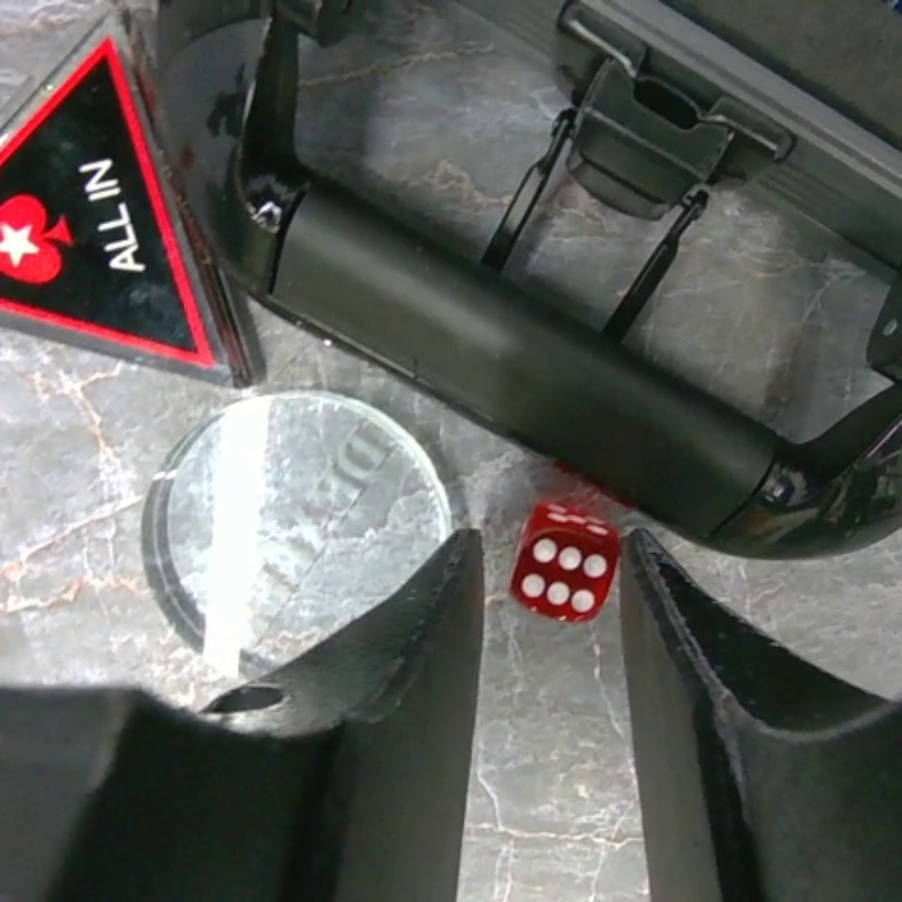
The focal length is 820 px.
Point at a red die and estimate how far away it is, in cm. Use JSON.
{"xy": [566, 562], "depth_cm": 14.7}
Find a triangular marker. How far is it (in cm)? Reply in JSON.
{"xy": [46, 248], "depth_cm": 14.4}
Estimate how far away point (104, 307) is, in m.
0.146
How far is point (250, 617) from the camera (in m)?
0.160
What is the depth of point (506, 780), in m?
0.170
